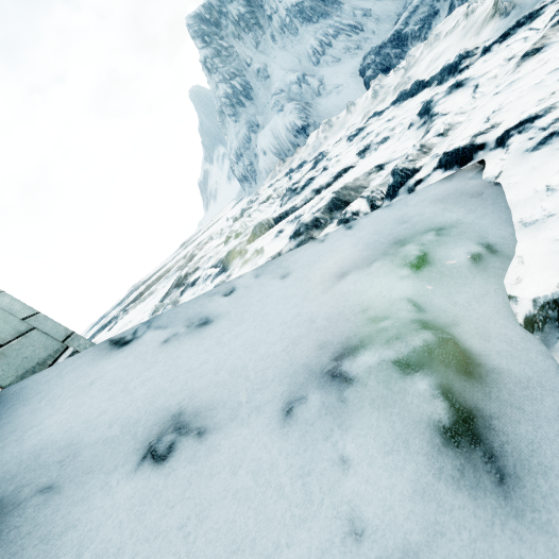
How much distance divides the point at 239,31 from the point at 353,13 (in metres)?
7.14

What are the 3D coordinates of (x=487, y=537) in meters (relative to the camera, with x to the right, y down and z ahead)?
(0.47, 0.58, 0.79)

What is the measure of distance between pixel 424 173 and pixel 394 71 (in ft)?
37.8

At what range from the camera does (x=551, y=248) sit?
1.38m

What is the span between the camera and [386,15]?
18.1 metres

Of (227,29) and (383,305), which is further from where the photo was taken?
(227,29)

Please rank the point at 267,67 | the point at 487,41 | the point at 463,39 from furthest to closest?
the point at 267,67 > the point at 463,39 > the point at 487,41

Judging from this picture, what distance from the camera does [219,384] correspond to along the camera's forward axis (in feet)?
4.68

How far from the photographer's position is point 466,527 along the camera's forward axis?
0.80m

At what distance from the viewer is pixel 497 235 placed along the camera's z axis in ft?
5.30

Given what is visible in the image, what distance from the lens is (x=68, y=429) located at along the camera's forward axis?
1.50 metres

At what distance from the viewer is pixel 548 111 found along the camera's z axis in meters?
2.08

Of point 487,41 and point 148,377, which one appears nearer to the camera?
point 148,377

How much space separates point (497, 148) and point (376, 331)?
1.91m

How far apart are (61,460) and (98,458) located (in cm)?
17

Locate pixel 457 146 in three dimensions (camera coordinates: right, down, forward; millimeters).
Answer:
(1390, -1045, 2557)

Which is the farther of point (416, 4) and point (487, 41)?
point (416, 4)

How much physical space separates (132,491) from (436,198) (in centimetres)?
216

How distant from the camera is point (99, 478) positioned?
4.03ft

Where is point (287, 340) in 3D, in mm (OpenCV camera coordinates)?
(37, 259, 1491)

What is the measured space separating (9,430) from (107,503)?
2.96 ft

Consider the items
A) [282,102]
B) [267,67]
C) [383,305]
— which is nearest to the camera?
[383,305]

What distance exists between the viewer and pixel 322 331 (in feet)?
4.72
